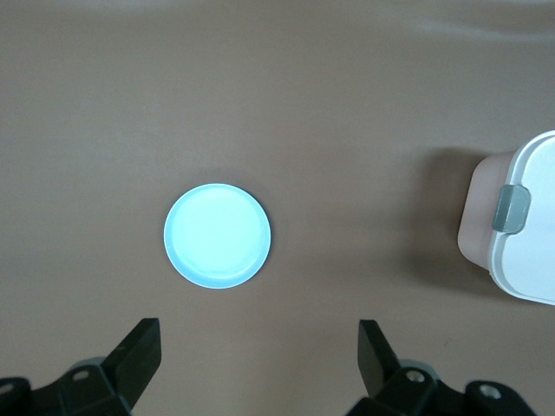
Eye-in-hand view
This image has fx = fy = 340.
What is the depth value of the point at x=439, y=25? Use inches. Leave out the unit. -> 22.8
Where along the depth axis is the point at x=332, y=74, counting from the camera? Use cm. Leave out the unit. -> 58.3
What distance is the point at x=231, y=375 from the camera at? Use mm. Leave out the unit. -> 630
